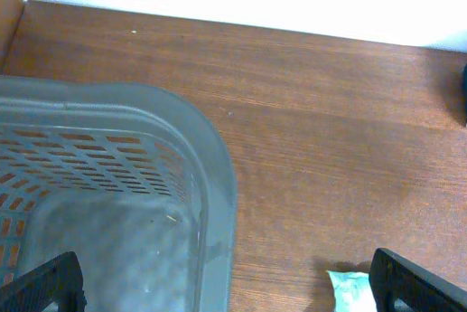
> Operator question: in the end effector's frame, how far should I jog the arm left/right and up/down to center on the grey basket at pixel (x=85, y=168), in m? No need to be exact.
left: 0.15 metres / down: 0.07 metres
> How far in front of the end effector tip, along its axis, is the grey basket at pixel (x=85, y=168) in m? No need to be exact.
0.21 metres
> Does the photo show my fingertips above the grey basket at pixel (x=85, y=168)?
no
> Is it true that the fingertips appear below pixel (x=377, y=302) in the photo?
no
